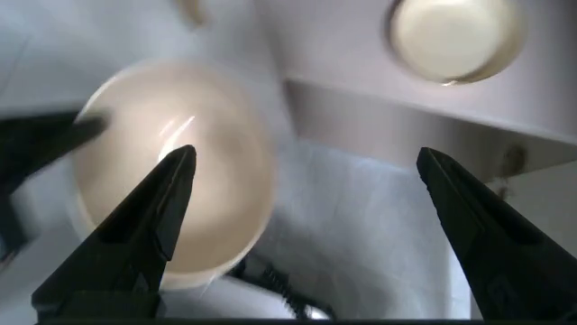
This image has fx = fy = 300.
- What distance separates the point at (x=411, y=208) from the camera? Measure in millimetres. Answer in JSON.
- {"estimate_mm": 702}
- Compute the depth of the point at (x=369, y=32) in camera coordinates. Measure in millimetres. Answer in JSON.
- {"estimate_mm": 385}
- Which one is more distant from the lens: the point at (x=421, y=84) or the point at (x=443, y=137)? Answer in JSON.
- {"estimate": "point at (x=443, y=137)"}
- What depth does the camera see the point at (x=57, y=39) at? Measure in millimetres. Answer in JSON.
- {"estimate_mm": 416}
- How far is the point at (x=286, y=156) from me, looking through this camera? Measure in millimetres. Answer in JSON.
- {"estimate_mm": 763}
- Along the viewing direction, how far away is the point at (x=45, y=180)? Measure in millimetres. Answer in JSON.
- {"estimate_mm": 566}
